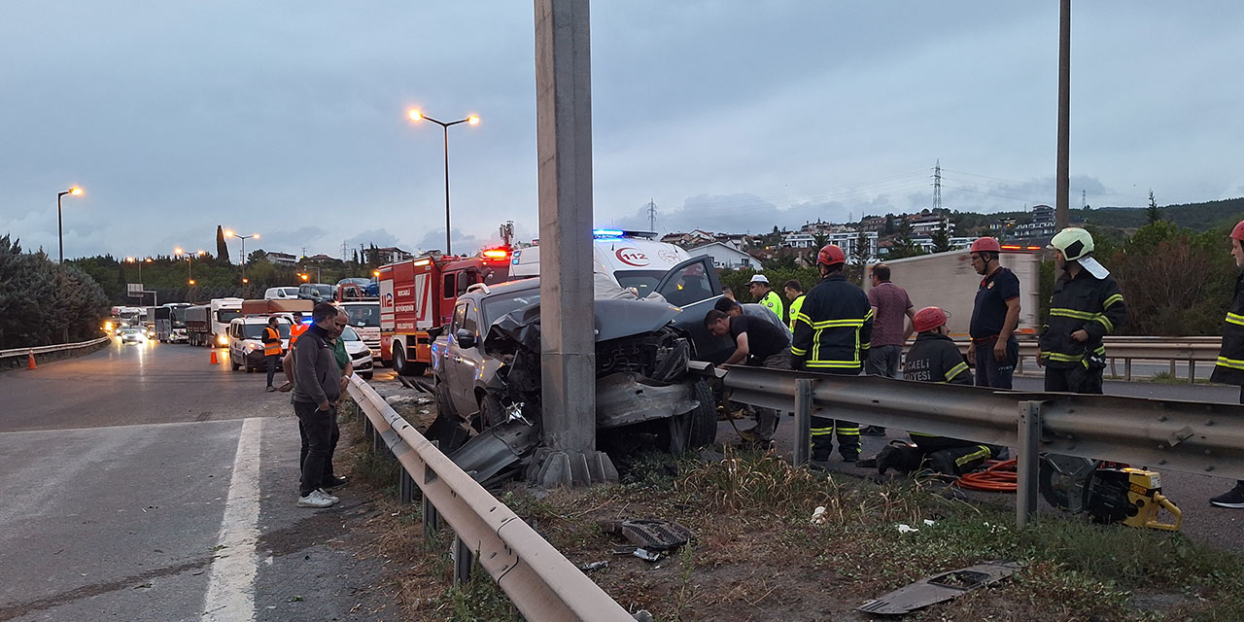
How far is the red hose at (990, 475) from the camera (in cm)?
569.1
